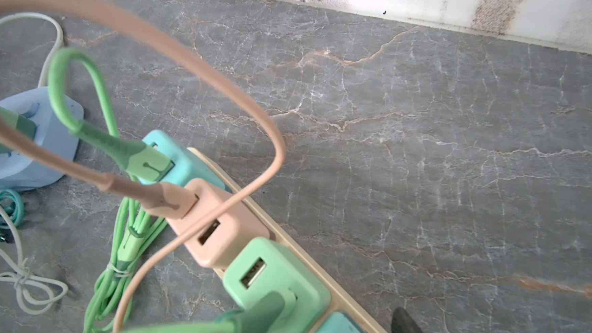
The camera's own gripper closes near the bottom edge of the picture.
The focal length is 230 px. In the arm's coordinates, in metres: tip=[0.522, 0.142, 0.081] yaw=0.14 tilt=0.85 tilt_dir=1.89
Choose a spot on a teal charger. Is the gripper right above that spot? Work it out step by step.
Teal charger: at (189, 168)
Spot straight below the gripper: (316, 326)
Offset right in the picture: about -0.066 m
Offset up in the picture: about 0.068 m
Picture right, in the arm's axes = (cos(yaw), sin(yaw)) = (cos(0.14), sin(0.14)) = (0.990, 0.140)
Picture up, in the arm's axes = (-sin(yaw), cos(yaw)) = (-0.140, 0.990)
Move = offset right * picture right + offset up * picture up = -0.066 * (0.990, 0.140) + 0.068 * (-0.140, 0.990) = (-0.075, 0.058) m
Goal = tip + move = (0.522, 0.142) + (-0.075, 0.058) = (0.447, 0.200) m
Length of the move = sqrt((-0.075)^2 + 0.058^2) = 0.095 m
Lined up (within 0.02 m)? 0.095 >= 0.02, so no
